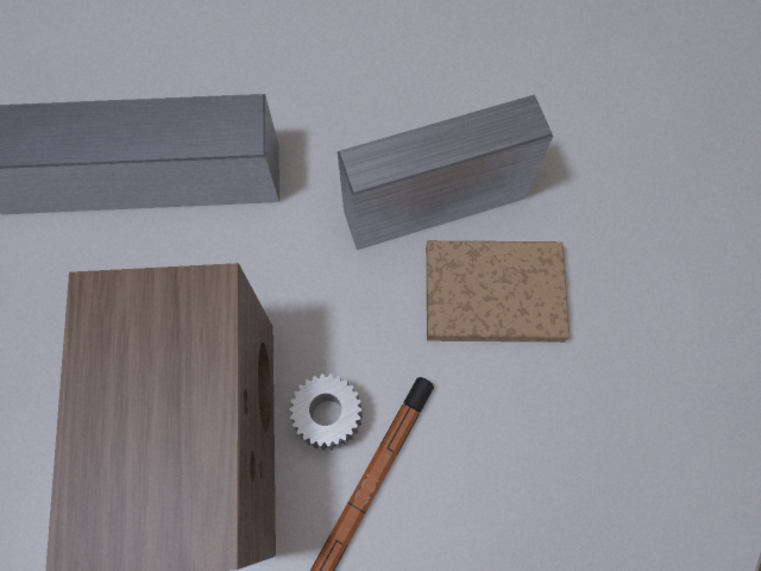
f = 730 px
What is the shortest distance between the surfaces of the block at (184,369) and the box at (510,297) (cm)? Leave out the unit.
6
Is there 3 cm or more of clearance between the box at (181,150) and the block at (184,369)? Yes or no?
Yes
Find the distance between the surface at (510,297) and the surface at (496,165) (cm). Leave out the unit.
6
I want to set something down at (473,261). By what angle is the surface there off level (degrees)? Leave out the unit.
0
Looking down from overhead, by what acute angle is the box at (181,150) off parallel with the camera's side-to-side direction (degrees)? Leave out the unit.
3
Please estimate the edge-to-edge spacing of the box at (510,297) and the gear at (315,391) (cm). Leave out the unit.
4
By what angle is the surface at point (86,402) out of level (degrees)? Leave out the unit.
0
